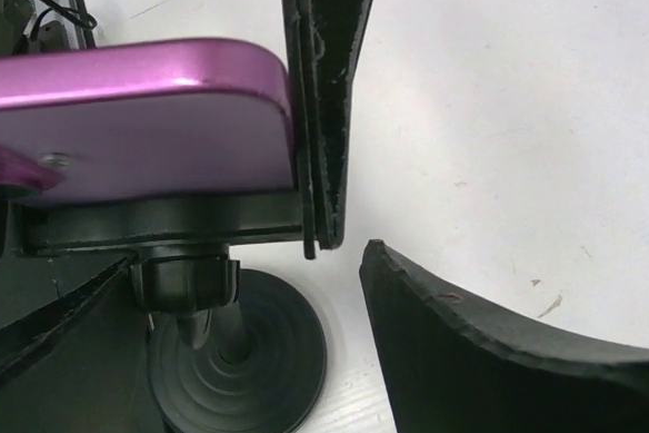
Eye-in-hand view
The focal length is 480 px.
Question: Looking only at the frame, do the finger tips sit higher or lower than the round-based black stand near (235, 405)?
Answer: higher

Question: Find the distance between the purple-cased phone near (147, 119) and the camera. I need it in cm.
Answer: 6.9 centimetres

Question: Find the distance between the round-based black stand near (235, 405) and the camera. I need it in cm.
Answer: 30.3 centimetres

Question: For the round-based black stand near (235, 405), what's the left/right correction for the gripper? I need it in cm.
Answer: 1.5 centimetres to the left

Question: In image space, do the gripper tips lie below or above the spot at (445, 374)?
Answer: above

